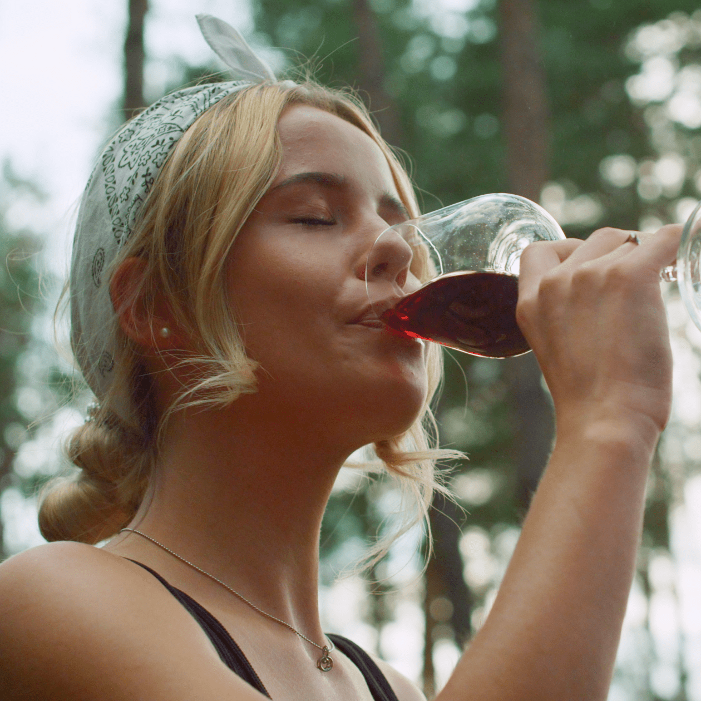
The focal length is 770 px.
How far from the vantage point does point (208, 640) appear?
125 cm

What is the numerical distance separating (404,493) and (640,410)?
50.7 inches

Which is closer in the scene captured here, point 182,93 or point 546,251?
point 546,251

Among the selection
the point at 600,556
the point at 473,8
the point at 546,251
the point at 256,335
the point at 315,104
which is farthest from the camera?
the point at 473,8

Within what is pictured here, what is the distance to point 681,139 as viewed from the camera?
10.4m

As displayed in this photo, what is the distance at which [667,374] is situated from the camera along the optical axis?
1133 mm

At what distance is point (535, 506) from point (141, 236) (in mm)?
1128

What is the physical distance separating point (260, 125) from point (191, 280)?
398mm

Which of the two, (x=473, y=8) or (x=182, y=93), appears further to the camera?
(x=473, y=8)

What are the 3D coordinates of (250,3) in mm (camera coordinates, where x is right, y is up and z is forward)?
(-1164, 4048, 8977)

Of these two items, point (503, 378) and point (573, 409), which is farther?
point (503, 378)

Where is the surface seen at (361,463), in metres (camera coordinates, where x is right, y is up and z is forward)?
(0.03, -0.33, 2.26)

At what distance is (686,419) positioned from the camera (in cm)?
1544

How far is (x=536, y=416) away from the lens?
6.93 meters

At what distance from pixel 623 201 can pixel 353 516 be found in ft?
20.3

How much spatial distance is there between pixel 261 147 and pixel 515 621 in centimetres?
114

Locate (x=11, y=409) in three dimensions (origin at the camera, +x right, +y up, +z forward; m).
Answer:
(-4.99, -0.86, 11.33)

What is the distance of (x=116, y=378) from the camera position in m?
1.85

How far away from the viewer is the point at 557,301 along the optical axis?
47.7 inches

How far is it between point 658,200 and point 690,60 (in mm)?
1816

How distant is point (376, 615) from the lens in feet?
58.3

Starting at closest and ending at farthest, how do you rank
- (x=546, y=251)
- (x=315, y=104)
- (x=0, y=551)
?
1. (x=546, y=251)
2. (x=315, y=104)
3. (x=0, y=551)

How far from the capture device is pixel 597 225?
9.72 m
